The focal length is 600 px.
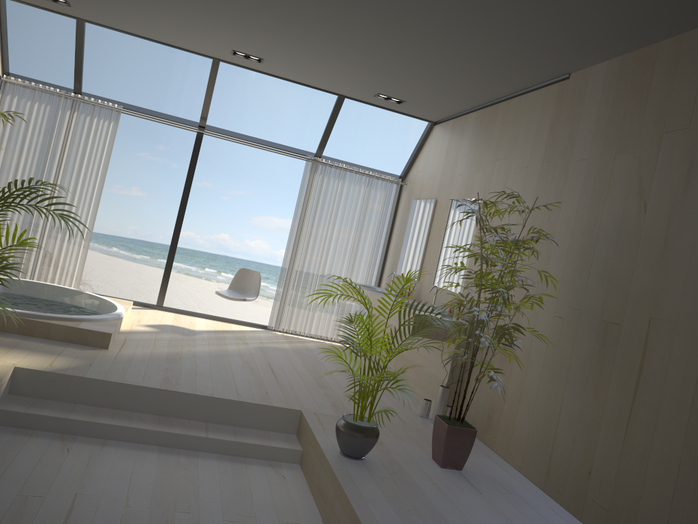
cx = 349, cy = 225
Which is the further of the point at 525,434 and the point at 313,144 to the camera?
the point at 313,144

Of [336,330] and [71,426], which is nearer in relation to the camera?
[71,426]

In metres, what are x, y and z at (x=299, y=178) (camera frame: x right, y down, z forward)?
(-1.42, -1.36, 17.31)

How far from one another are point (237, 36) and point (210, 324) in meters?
3.08

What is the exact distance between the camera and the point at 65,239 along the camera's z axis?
640 centimetres

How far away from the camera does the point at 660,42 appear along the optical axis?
11.6ft

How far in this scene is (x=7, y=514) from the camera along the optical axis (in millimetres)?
2583

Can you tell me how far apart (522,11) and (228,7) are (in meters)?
2.27

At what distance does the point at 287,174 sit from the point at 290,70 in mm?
11283

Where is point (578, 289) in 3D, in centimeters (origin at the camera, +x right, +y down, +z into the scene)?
(143, 40, 375)

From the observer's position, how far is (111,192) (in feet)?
52.5

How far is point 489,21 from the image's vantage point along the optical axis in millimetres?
3805

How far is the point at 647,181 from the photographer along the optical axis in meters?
3.38

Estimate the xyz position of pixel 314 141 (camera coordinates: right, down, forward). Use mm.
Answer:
(-991, -2421, 17366)

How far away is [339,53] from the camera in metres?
5.14

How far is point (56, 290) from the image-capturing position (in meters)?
5.91

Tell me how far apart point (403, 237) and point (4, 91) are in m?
4.54

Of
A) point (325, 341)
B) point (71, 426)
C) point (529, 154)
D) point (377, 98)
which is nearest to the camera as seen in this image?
point (71, 426)

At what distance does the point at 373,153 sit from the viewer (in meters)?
17.4

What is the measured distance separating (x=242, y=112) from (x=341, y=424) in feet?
47.9

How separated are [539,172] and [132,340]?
355cm

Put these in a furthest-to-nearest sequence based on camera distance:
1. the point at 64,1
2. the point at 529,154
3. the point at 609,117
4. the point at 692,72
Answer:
the point at 64,1, the point at 529,154, the point at 609,117, the point at 692,72

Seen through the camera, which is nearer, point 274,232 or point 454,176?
point 454,176
